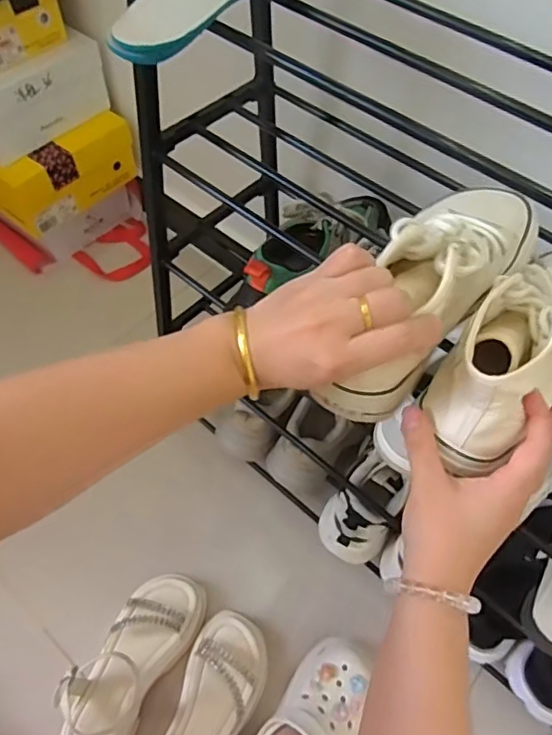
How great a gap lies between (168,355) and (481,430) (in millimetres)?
196

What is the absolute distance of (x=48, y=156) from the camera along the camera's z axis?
96.2 centimetres

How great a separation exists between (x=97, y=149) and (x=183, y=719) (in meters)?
0.923

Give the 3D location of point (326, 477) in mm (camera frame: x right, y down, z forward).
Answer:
(79, 170, 853)

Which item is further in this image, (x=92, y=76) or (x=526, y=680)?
(x=92, y=76)

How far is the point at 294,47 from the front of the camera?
2.028 feet

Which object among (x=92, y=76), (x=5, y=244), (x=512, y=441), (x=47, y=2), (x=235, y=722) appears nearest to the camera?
(x=512, y=441)

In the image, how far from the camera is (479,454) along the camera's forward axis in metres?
0.352

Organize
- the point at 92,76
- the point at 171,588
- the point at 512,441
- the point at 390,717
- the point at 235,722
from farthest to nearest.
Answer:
the point at 92,76, the point at 171,588, the point at 235,722, the point at 512,441, the point at 390,717

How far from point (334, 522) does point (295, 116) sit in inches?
21.50

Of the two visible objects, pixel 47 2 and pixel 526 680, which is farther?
pixel 47 2

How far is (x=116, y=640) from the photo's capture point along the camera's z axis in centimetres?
71.8

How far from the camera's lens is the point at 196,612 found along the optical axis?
0.752 metres

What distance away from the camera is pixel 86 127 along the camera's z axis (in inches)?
39.74

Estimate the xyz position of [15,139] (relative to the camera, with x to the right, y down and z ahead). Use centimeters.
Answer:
(-44.5, -38.9, 93.9)

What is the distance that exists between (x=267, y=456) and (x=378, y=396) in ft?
1.667

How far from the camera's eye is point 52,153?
0.968 m

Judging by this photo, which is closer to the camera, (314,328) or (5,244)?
(314,328)

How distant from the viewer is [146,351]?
304mm

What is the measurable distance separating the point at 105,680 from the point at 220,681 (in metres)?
0.145

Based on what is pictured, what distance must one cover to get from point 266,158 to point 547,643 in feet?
2.239

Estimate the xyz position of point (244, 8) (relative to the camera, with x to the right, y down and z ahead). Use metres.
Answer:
(-0.034, -0.386, 0.586)

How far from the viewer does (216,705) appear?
0.681m
